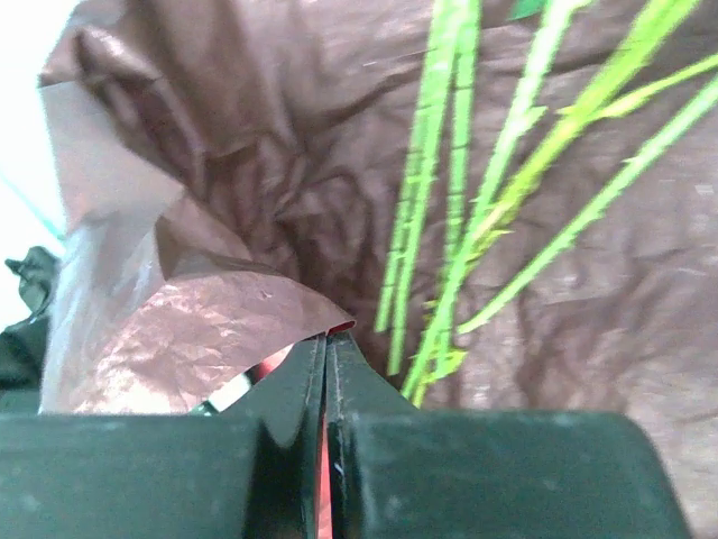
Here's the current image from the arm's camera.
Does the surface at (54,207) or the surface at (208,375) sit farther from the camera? The surface at (54,207) is further.
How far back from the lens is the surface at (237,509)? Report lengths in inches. 1.2 inches.
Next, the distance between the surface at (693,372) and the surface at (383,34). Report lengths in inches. ~8.7 inches
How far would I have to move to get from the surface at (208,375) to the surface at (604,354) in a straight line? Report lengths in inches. About 7.7 inches.
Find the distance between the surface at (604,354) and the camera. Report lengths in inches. The camera is 9.4 inches from the surface at (604,354).
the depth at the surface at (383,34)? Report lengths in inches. It's roughly 9.9 inches from the lens.
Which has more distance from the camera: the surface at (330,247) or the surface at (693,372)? Probably the surface at (330,247).
